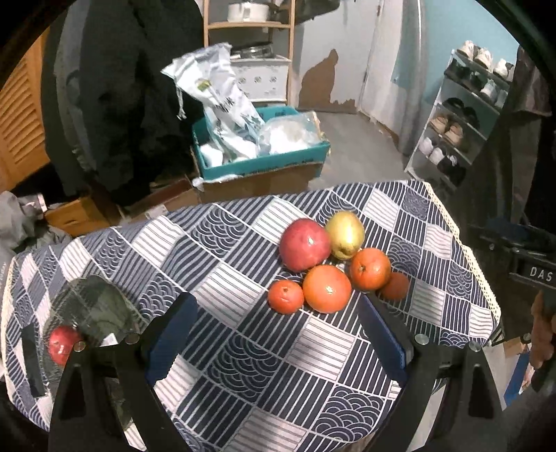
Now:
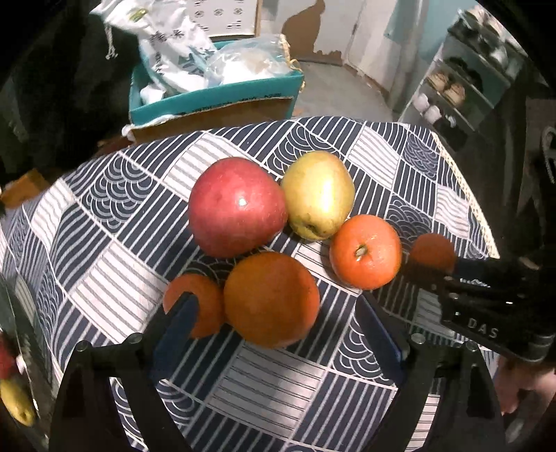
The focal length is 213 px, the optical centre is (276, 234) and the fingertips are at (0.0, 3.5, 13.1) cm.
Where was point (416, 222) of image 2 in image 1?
[409, 251]
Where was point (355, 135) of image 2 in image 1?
[368, 196]
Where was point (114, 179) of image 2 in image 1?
[215, 222]
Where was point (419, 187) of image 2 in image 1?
[413, 227]
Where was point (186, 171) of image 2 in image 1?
[267, 222]
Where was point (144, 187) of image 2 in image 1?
[239, 230]
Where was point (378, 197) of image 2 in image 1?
[383, 236]
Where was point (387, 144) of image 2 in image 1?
[390, 199]
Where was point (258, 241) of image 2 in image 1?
[319, 261]
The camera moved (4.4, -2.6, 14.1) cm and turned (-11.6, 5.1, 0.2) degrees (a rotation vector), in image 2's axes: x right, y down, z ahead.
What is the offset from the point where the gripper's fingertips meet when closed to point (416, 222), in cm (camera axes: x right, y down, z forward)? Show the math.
Match in image 1: (409, 251)
Lens distortion: too large to triangulate
Estimated depth ≈ 22.7 cm
Right of the camera ≈ 17.6 cm
Down from the camera ≈ -1.5 cm
Offset = (right, down, depth) - fingertips = (17.6, -1.5, 22.7) - (0.0, 3.5, 13.1) = (17.6, -5.0, 9.6) cm
Would closing now pinch that exact spot? no
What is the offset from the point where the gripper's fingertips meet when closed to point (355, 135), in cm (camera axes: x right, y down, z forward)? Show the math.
Match in image 1: (368, 196)
Lens distortion: too large to triangulate
Estimated depth ≈ 24.5 cm
Right of the camera ≈ 10.3 cm
Down from the camera ≈ -12.9 cm
Offset = (right, down, depth) - fingertips = (10.3, -12.9, 24.5) - (0.0, 3.5, 13.1) = (10.3, -16.4, 11.4) cm
Would closing now pinch that exact spot? no
